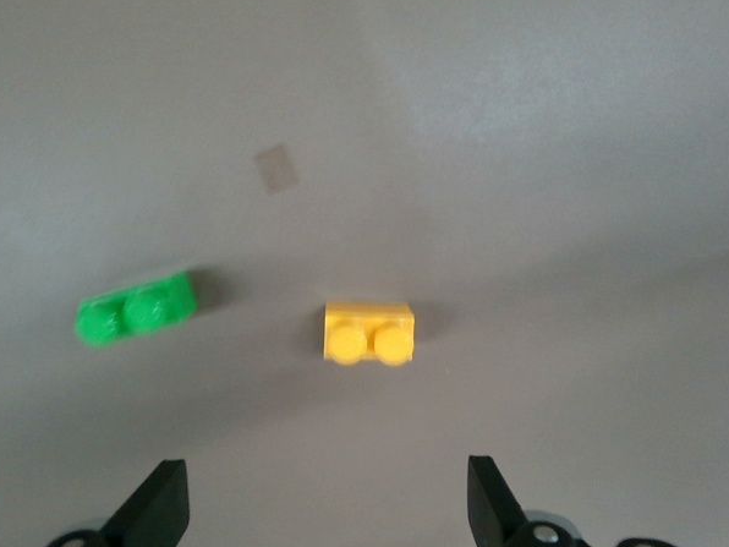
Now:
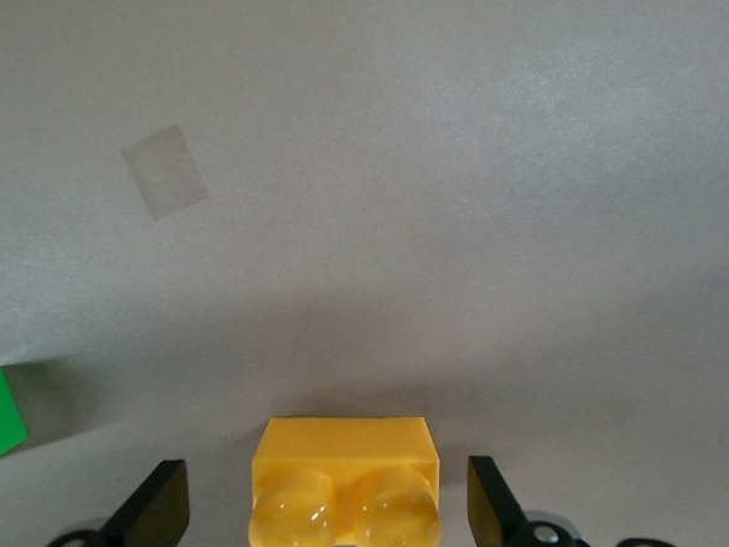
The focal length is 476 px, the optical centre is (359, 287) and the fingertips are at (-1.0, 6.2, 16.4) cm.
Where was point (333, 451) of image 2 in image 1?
[362, 314]
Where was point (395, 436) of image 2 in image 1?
[393, 309]
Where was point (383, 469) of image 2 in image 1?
[387, 321]
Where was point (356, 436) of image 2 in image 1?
[373, 309]
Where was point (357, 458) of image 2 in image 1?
[374, 317]
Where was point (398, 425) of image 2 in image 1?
[394, 306]
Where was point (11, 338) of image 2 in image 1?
[189, 255]
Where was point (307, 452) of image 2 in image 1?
[349, 314]
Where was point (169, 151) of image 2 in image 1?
[277, 158]
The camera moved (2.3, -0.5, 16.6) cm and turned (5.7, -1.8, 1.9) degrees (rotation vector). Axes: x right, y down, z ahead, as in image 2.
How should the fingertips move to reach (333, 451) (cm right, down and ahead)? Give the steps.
Match in image 1: (362, 314)
Lens distortion: small
Corrected for the turn = (362, 314) rotated by (-5.7, 1.8, -1.9) degrees = (379, 362)
Disparity in y = 362 - 451 = -89 px
Pixels from centre = 362 - 287 = 75 px
Depth = (focal length · move down - pixels from centre · move ahead) / disparity = (476 · (-0.5) - 75 · 16.6) / (-89) = (-238 - 1245) / (-89) = -1483 / (-89) = 16.7 cm
Right of the camera = (x - centre x) · depth / focal length = (333 - 359) · 16.7 / 476 = -0.9 cm
Down from the camera = (y - centre y) · depth / focal length = (451 - 287) · 16.7 / 476 = 5.8 cm
From the fingertips = (right, down, depth) - fingertips = (-0.9, 5.8, 16.7) - (-1.0, 6.2, 16.4) = (0.1, -0.4, 0.3) cm
Would closing now pinch that exact spot? yes
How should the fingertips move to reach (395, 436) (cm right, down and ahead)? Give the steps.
Match in image 1: (393, 309)
Lens distortion: small
Corrected for the turn = (393, 309) rotated by (-5.7, 1.8, -1.9) degrees = (410, 356)
Disparity in y = 356 - 436 = -80 px
Pixels from centre = 356 - 287 = 69 px
Depth = (focal length · move down - pixels from centre · move ahead) / disparity = (476 · (-0.5) - 69 · 16.6) / (-80) = (-238 - 1145.4) / (-80) = -1383.4 / (-80) = 17.3 cm
Right of the camera = (x - centre x) · depth / focal length = (395 - 359) · 17.3 / 476 = 1.3 cm
Down from the camera = (y - centre y) · depth / focal length = (436 - 287) · 17.3 / 476 = 5.4 cm
From the fingertips = (right, down, depth) - fingertips = (1.3, 5.4, 17.3) - (-1.0, 6.2, 16.4) = (2.3, -0.8, 0.9) cm
Would closing now pinch that exact spot? maybe
